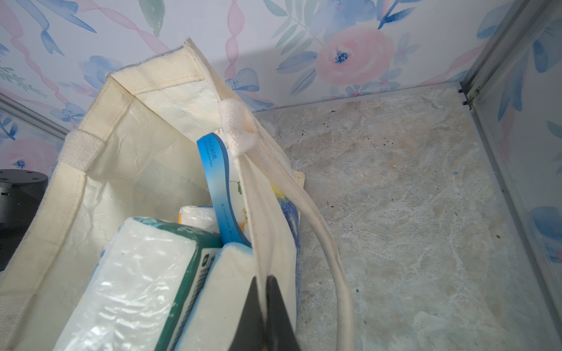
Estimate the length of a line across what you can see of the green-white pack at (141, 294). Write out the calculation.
Physical size ≈ 6.3 cm
Edges: (94, 271), (188, 318)
Apparent size = √((188 - 94)² + (318 - 271)²) = 105 px
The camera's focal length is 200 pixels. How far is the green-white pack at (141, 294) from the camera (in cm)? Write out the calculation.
Depth = focal length · physical size / apparent size = 200 · 6.3 / 105 = 12.0 cm
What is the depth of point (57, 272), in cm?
20.2
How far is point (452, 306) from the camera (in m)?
0.28
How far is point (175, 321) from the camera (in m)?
0.10
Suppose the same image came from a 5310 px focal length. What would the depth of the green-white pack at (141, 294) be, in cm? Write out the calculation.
Depth = focal length · physical size / apparent size = 5310 · 6.3 / 105 = 318.6 cm
